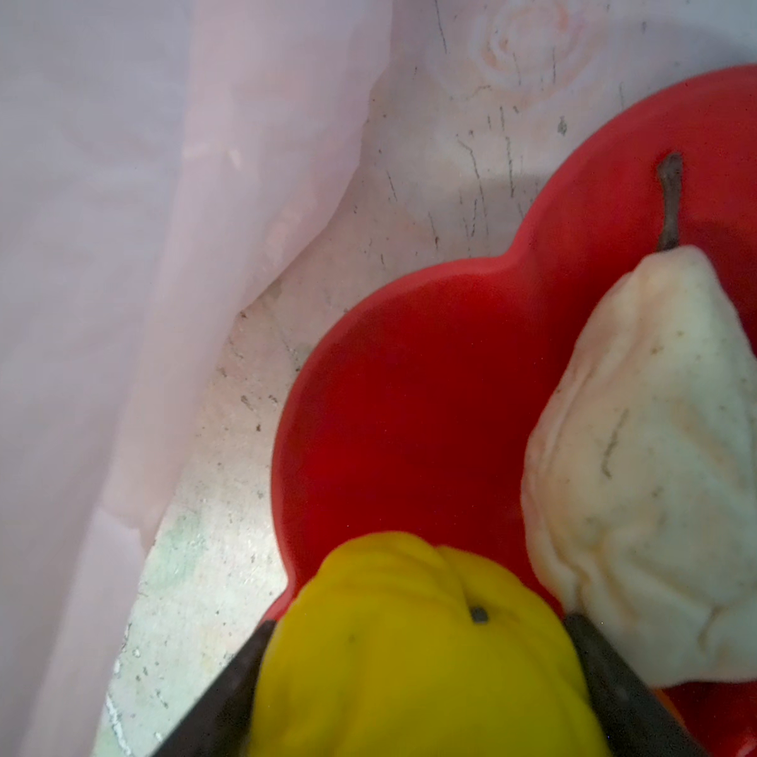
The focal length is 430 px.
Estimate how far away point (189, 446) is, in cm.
16.6
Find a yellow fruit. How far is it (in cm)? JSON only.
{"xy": [410, 682], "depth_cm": 6.5}
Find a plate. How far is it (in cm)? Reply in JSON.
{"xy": [390, 406], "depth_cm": 11.2}
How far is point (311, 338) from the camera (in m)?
0.156
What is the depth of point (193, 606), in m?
0.169
